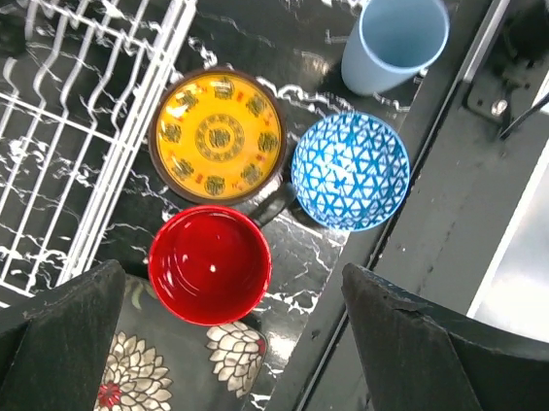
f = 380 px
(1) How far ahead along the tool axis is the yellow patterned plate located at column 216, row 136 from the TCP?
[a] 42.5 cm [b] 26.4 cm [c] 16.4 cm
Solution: [b] 26.4 cm
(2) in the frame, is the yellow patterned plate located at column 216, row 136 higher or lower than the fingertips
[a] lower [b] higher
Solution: [b] higher
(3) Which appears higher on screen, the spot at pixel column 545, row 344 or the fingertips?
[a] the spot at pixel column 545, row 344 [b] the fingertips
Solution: [b] the fingertips
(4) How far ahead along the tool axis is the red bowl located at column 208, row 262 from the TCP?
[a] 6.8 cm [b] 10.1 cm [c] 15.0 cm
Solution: [c] 15.0 cm
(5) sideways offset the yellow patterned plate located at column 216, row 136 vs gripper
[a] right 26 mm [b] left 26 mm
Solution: [b] left 26 mm
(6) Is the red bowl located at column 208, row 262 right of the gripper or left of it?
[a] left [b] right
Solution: [a] left
